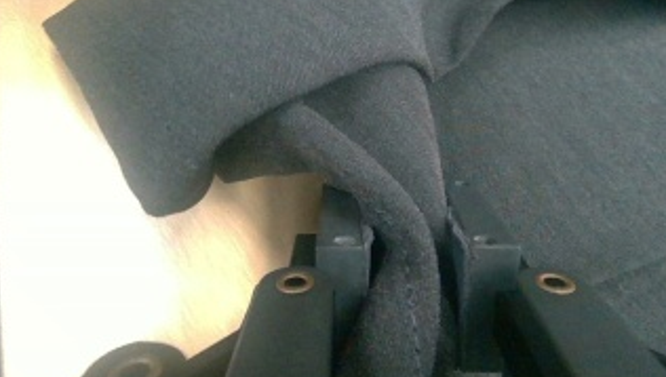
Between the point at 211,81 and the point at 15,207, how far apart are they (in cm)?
7.2

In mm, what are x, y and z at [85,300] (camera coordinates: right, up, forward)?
(-62, -28, 118)

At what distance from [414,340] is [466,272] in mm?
14

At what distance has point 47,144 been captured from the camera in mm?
130

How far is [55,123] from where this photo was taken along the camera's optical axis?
125 mm

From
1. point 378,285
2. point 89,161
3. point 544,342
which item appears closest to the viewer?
point 544,342

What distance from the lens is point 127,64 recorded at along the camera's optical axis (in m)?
0.097

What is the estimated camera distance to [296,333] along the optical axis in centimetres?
6.1

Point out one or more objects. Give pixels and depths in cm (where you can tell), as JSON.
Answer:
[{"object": "skirt", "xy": [629, 142]}, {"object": "table", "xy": [102, 279], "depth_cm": 12.1}]

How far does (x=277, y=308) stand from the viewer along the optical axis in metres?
0.066

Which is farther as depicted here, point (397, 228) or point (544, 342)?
point (397, 228)

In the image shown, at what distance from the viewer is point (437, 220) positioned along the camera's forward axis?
0.088 meters

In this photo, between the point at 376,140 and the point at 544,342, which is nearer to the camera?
the point at 544,342

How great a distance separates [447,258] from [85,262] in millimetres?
93

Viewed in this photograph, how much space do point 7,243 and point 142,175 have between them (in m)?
0.052

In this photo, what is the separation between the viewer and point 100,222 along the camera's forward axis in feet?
0.371

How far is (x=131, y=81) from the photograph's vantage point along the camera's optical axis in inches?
3.79

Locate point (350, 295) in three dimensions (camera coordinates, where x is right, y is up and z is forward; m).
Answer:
(0.003, -0.019, 0.080)
